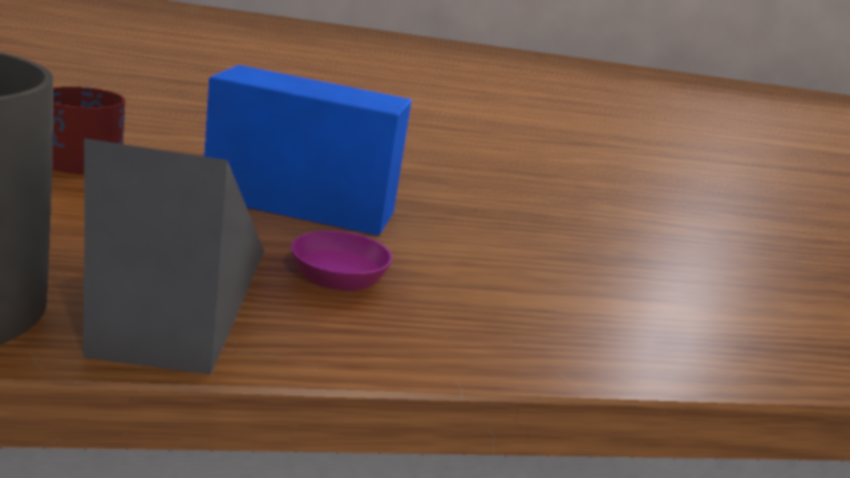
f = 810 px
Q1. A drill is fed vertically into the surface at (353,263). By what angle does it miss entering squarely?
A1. 0 deg.

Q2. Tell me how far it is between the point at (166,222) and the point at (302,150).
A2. 0.171 meters.

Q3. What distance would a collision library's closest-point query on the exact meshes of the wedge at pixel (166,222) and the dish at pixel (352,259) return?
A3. 0.015 meters.

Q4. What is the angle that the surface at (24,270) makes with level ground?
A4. 87 deg.

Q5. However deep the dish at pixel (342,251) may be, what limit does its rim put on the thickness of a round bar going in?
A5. 0.048 meters.

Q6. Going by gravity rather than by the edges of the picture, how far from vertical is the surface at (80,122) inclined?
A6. 1 deg.

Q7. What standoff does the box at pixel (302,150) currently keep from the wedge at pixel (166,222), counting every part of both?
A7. 0.050 meters.

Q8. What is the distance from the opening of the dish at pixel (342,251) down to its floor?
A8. 0.009 meters.

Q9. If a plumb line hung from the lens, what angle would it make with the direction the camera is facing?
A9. 68 deg.

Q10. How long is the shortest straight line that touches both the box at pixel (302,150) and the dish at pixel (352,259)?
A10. 0.031 meters.

